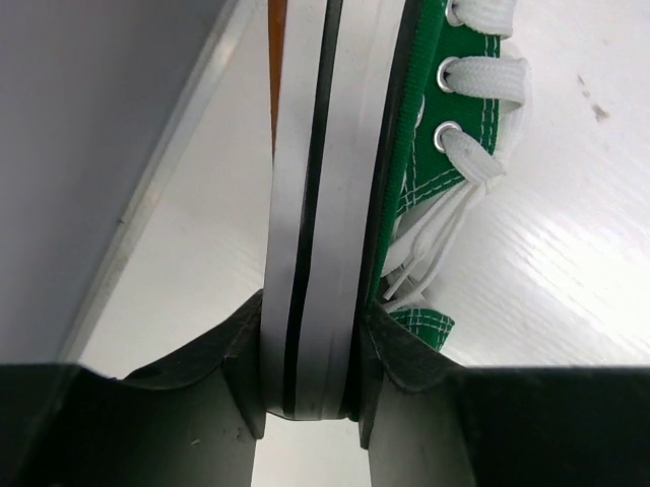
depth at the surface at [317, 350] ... 3in
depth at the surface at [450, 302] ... 7in
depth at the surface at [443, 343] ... 6in
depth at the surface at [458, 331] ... 7in
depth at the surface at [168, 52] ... 6in
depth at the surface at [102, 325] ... 8in
